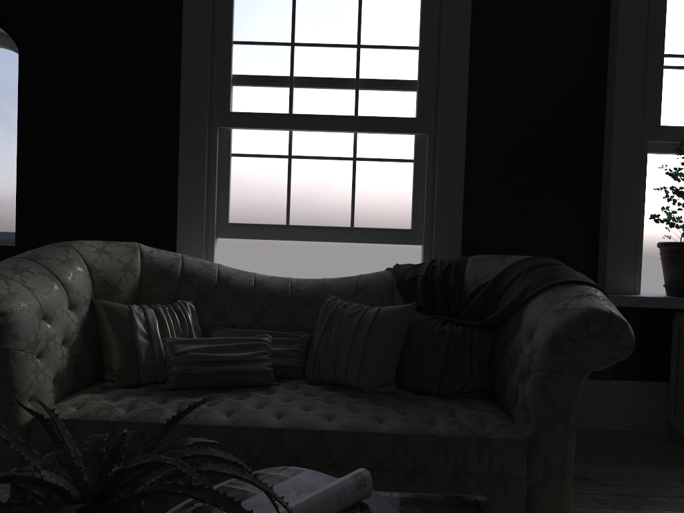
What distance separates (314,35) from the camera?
3.84 metres

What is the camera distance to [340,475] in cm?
234

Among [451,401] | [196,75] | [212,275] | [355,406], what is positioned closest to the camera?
[355,406]

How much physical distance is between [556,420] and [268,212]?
7.59 ft

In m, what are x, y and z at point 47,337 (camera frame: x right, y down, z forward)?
(-1.28, 0.30, 2.57)

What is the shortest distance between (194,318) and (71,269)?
0.65m

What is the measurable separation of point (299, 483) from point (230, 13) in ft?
11.2

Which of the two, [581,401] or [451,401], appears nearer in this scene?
[451,401]

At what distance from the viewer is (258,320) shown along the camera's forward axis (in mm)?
3260

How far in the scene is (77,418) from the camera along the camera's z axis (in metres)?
2.38

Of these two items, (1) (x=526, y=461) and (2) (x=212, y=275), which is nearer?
(1) (x=526, y=461)

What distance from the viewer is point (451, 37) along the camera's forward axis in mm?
3769

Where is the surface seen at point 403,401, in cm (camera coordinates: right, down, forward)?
(28, 60, 268)

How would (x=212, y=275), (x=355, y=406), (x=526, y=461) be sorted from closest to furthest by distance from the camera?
(x=526, y=461), (x=355, y=406), (x=212, y=275)

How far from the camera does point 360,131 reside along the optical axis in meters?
3.83

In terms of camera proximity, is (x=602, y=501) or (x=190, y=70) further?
(x=190, y=70)

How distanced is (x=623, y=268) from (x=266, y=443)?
265 centimetres

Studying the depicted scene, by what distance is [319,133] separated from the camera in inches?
154

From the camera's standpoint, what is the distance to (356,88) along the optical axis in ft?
12.6

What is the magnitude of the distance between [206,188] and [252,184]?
0.99 ft

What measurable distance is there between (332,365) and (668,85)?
112 inches

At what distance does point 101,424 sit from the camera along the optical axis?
2363 mm

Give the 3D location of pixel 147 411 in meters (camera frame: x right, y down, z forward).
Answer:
(-0.80, 0.59, 2.42)
